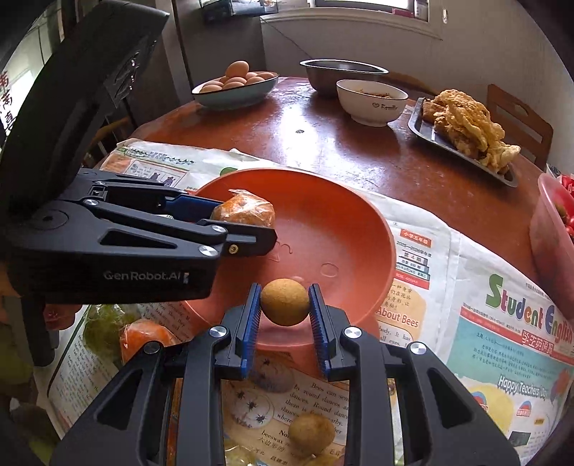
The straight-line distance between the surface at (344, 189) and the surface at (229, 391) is 0.162 meters.
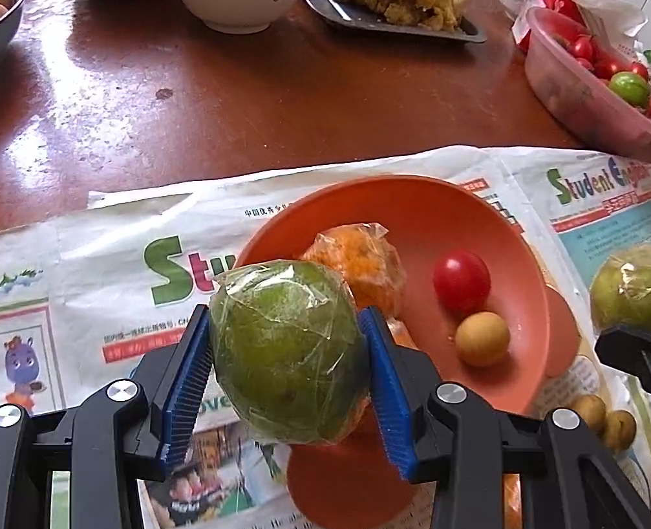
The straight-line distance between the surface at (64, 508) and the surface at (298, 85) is 0.287 meters.
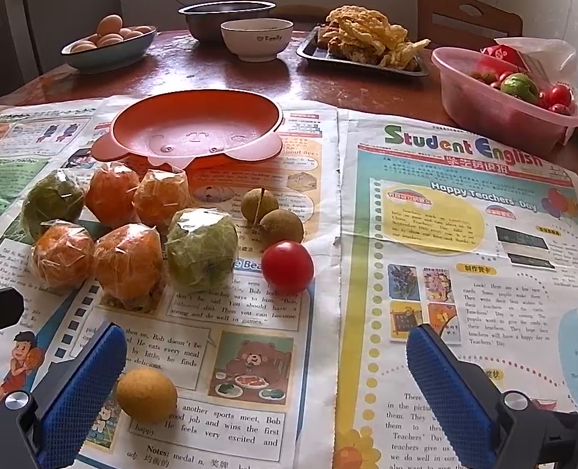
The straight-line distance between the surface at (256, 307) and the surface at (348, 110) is 0.262 meters.
